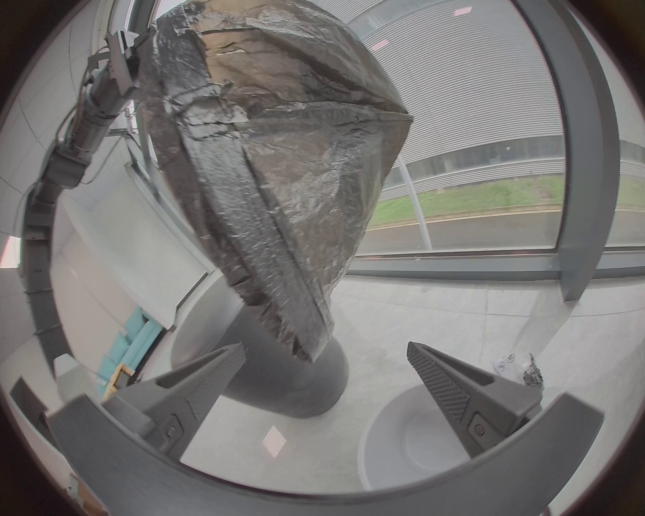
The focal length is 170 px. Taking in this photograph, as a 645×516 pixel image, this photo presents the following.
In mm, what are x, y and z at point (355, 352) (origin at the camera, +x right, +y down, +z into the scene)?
(116, 324, 563)

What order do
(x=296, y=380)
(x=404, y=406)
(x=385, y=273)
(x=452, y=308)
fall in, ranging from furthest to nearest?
(x=385, y=273) > (x=452, y=308) > (x=296, y=380) > (x=404, y=406)

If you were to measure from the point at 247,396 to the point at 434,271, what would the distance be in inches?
26.48

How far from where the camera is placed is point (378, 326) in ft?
1.942

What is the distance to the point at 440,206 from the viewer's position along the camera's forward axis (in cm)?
46.6

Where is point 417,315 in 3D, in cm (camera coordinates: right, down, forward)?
(32.0, 18.8, 53.4)

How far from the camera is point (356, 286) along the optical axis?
0.805 metres

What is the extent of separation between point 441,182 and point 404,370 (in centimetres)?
54.8

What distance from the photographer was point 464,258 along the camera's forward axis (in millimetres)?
512

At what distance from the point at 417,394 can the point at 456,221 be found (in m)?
0.497

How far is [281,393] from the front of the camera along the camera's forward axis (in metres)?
0.321

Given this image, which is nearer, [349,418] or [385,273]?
[349,418]

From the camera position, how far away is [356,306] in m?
0.718

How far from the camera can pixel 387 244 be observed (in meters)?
0.719

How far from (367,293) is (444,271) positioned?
32.3 cm

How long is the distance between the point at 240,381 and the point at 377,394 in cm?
38.2

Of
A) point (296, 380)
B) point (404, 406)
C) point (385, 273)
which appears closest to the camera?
point (404, 406)

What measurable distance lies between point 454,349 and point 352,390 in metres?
0.329

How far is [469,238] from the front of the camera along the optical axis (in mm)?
475

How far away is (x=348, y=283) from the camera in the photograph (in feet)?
2.827

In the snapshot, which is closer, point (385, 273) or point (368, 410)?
point (368, 410)

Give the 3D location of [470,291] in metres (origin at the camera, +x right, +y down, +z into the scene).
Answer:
(0.485, 0.103, 0.464)

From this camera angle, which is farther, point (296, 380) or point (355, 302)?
point (355, 302)
